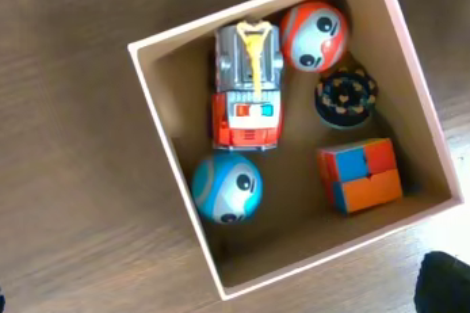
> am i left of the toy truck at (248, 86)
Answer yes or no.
yes
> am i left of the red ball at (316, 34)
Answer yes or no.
yes
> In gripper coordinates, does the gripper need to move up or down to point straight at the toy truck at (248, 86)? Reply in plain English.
Move down.
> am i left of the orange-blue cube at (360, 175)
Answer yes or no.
yes
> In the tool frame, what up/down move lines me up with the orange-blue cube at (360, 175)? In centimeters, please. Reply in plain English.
Move 12.6 cm down.
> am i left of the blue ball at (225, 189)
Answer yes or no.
yes
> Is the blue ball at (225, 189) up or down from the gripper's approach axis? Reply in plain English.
It's down in the gripper's frame.
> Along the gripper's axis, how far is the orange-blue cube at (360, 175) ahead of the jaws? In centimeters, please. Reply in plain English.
Around 23.5 cm to go.
